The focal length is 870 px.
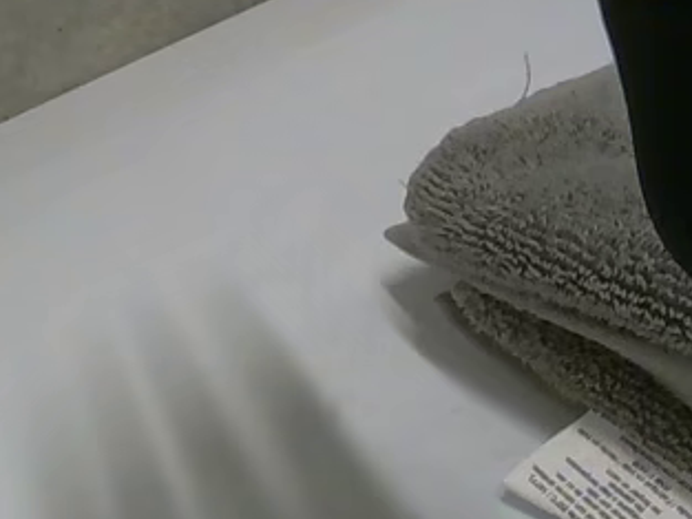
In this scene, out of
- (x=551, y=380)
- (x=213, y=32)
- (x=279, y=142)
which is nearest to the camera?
(x=551, y=380)

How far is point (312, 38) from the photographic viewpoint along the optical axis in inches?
23.16

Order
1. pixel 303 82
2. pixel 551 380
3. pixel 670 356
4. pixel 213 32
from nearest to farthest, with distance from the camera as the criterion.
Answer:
pixel 670 356 → pixel 551 380 → pixel 303 82 → pixel 213 32

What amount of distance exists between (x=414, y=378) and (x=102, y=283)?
0.171 meters

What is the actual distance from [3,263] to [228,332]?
7.06 inches

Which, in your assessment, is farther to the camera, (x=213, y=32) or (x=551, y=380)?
(x=213, y=32)

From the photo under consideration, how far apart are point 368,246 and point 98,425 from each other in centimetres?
11.9

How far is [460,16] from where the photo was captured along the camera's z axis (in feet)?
1.724

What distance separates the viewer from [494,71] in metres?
0.437

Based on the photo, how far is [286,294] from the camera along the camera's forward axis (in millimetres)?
324

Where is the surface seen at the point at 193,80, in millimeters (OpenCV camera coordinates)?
(-108, -127, 602)

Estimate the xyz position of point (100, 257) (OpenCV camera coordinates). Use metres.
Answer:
(-0.116, -0.001, 0.402)

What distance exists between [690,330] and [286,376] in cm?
13.1

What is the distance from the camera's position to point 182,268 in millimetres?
366

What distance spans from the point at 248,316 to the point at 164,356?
34mm

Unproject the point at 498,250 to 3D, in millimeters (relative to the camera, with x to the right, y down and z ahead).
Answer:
(40, -3, 239)

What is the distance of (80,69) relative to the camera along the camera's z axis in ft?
2.287

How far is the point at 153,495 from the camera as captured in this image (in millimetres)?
256

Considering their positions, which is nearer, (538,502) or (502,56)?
(538,502)

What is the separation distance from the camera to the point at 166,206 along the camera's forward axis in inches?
16.85

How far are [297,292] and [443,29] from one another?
25.5 centimetres

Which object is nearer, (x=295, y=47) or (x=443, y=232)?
(x=443, y=232)

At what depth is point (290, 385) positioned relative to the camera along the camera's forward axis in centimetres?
27.9
